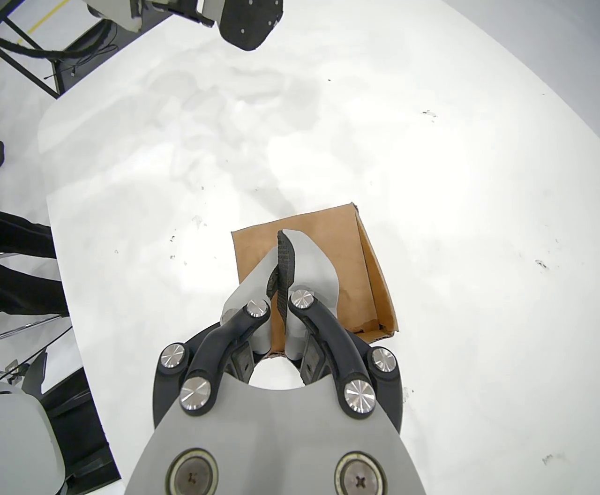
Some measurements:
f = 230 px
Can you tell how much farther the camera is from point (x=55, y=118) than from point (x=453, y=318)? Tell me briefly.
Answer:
Close to 151 mm.
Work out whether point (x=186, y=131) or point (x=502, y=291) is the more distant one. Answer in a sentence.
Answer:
It would be point (x=186, y=131).
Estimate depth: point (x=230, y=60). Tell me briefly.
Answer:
Close to 289 mm.
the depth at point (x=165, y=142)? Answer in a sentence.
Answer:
Its depth is about 278 mm.
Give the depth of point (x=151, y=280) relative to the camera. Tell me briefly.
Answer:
242 mm or so.
